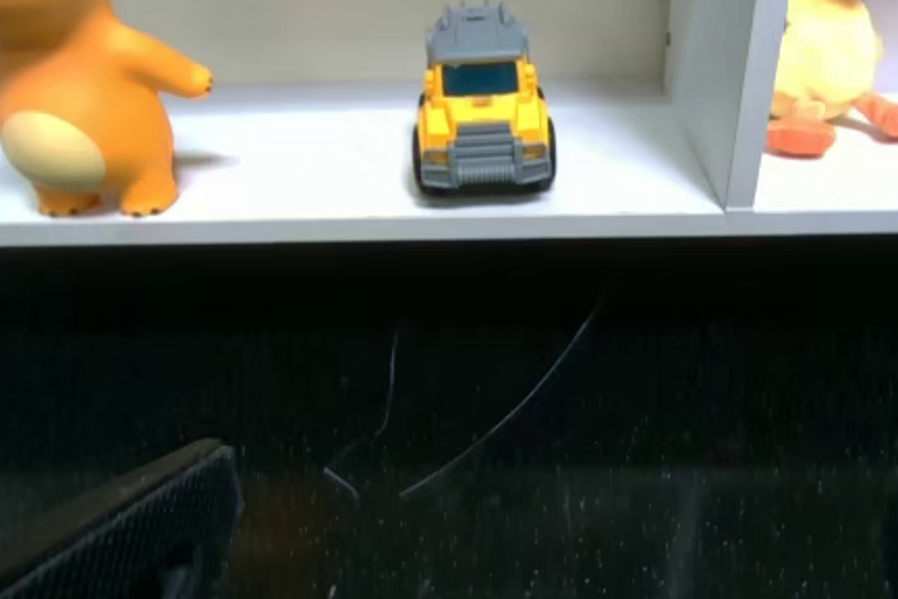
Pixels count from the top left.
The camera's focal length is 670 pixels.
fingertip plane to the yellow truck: 0.208 m.
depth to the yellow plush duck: 0.334 m.
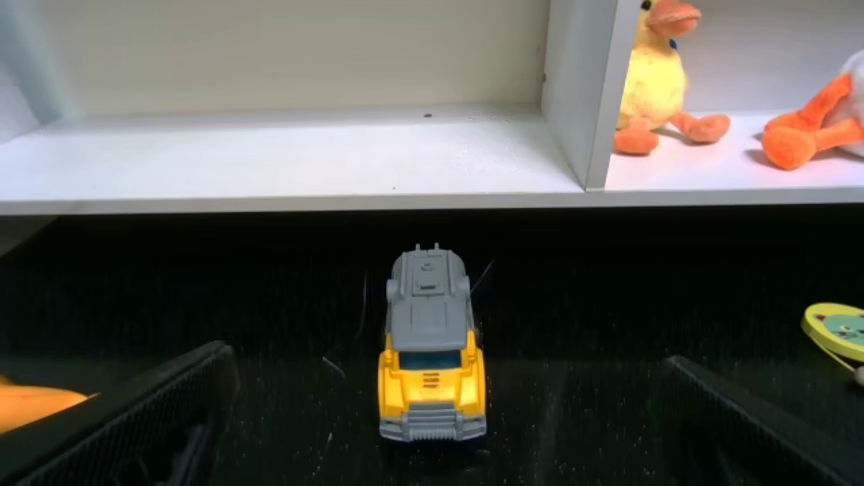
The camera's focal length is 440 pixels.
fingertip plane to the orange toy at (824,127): 0.255 m.
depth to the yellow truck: 0.229 m.
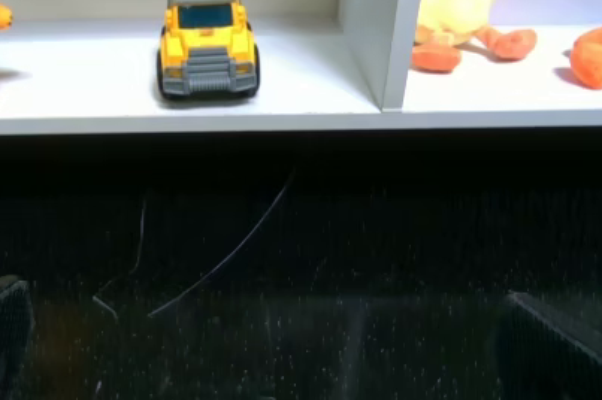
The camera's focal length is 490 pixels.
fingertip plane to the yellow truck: 0.208 m.
